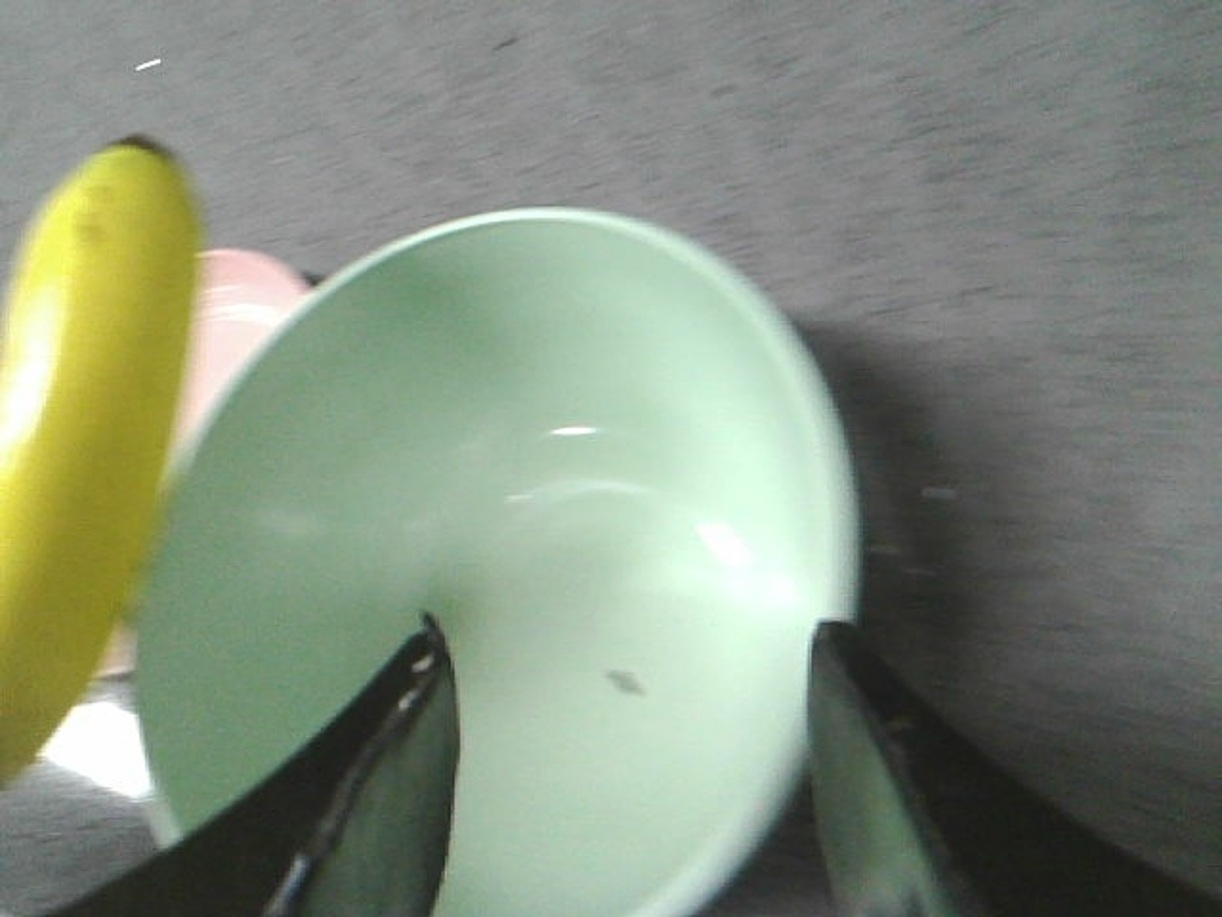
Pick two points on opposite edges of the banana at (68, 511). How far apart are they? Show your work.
Actual span ≈ 13.1 cm
Edges: (31, 759), (124, 140)
Span in pixels = √((124 - 31)² + (759 - 140)²) = 626 px
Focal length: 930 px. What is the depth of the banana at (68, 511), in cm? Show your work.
Depth = focal length · actual span / span in pixels = 930 · 13.1 / 626 = 19.5 cm
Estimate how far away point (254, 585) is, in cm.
28.5
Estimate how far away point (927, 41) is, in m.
0.369
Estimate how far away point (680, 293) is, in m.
0.251
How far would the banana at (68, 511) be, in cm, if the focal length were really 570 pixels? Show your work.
Depth = focal length · actual span / span in pixels = 570 · 13.1 / 626 = 11.9 cm
